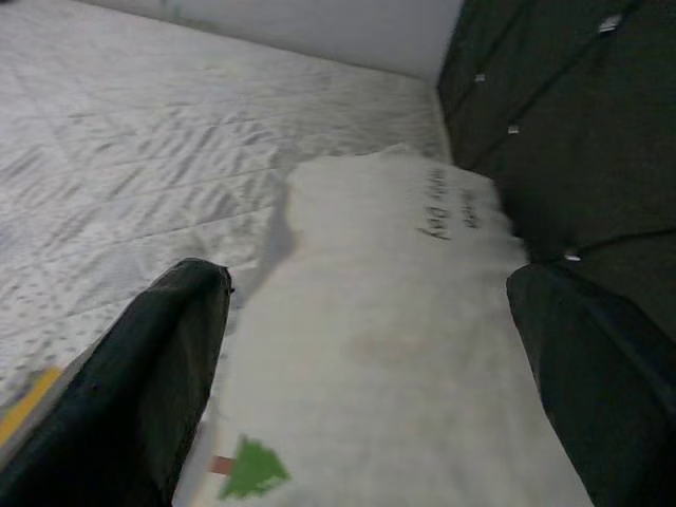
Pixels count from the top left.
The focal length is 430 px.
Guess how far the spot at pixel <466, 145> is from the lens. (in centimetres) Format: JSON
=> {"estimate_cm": 84.4}
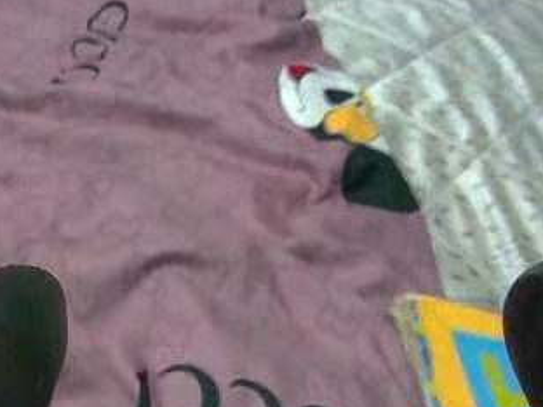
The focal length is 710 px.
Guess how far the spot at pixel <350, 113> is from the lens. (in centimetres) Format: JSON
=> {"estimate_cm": 44.3}
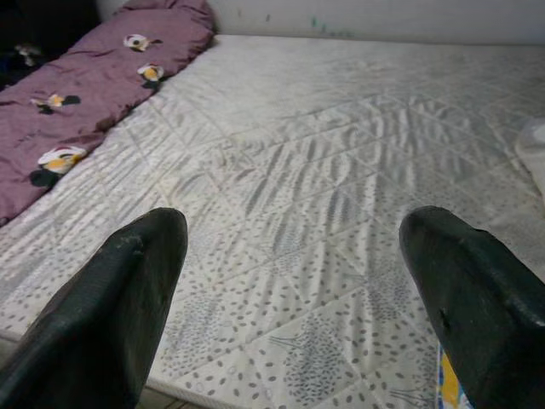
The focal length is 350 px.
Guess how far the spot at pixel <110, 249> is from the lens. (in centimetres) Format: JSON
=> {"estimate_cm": 7.1}
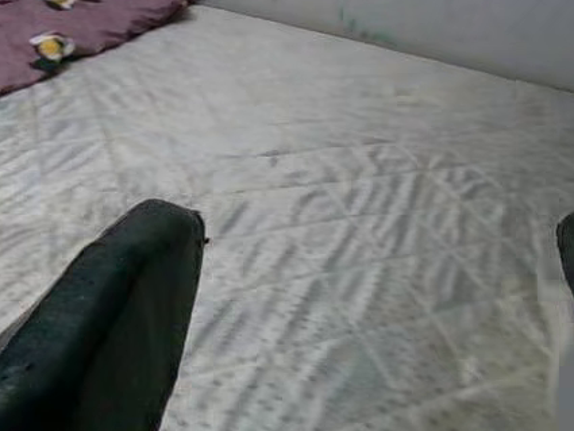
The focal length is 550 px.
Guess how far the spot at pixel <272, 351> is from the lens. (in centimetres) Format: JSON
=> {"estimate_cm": 58.1}
